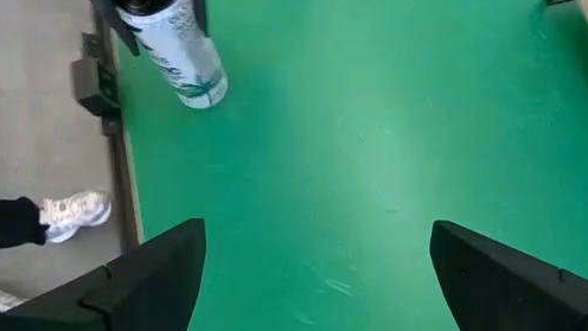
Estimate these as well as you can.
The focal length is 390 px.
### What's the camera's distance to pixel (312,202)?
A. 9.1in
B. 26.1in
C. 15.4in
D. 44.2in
C

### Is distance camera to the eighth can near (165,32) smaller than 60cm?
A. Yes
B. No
A

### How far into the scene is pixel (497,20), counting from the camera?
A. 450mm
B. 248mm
A

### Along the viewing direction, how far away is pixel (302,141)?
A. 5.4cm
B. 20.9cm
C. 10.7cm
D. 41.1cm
D

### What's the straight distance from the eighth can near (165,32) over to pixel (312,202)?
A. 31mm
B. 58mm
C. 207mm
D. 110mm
C

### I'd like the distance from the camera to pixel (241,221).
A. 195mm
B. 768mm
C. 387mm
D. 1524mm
C

